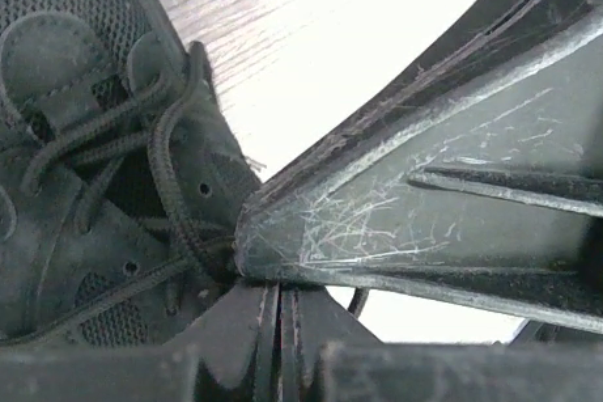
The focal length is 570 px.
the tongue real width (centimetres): 2.6
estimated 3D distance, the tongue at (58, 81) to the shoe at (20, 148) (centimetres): 1.8
